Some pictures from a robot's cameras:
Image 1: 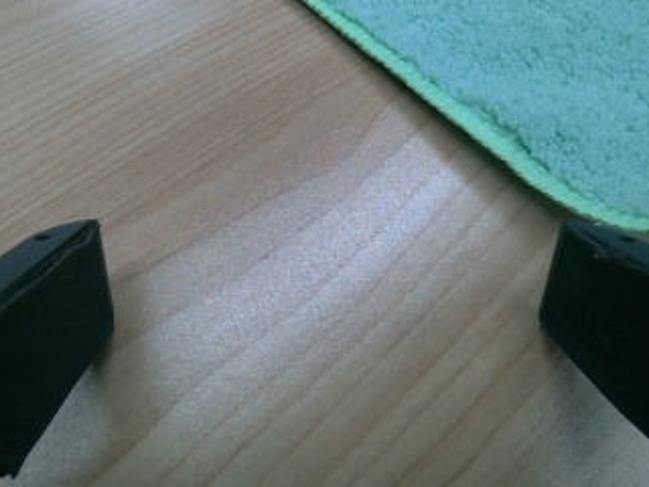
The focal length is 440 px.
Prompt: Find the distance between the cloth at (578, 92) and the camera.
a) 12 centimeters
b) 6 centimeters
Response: a

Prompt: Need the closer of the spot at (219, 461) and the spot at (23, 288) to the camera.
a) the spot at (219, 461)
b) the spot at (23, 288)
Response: b

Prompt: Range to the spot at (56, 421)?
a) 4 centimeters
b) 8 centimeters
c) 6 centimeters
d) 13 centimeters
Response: b

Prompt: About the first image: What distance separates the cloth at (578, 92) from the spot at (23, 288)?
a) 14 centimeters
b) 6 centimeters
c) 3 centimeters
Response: a

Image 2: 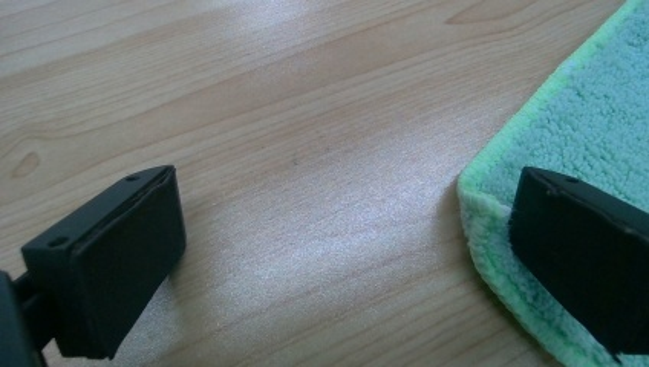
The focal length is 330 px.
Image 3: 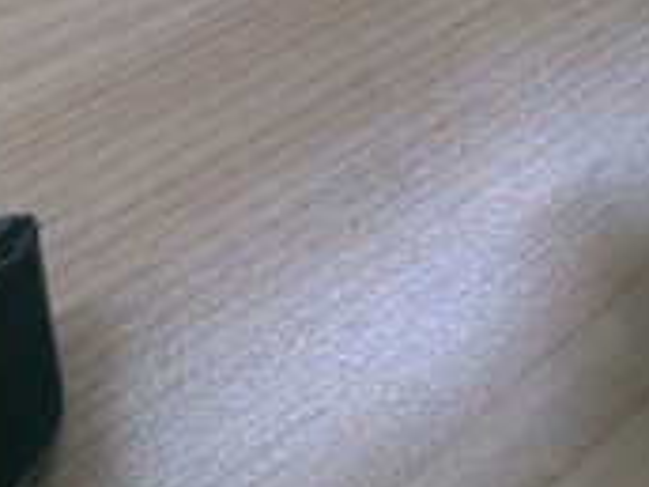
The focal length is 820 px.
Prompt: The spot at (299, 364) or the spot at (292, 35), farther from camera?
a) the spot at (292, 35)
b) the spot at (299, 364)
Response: a

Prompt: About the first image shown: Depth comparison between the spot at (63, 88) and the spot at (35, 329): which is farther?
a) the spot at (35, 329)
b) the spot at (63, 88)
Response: b

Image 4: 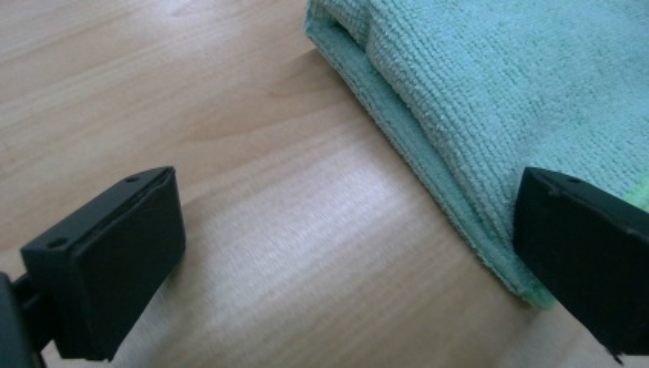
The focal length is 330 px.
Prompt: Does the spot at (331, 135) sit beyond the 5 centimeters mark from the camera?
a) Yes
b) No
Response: a

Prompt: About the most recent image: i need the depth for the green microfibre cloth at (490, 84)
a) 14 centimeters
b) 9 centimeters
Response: b

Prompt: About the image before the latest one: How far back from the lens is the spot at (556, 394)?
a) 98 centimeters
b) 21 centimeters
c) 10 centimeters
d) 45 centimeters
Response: c

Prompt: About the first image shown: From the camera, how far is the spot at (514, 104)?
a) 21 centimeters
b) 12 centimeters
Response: b

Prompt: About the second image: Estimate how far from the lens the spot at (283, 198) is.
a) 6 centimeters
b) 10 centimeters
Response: b

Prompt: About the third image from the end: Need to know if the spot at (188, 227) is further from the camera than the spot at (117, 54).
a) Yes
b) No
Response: b

